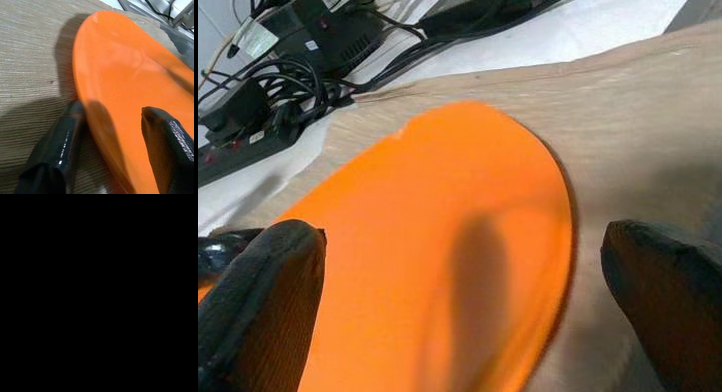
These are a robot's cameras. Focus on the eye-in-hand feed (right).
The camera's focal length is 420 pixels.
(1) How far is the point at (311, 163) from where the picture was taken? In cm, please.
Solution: 35.1
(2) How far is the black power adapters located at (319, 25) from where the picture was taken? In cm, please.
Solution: 51.5
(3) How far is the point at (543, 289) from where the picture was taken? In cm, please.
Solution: 13.1
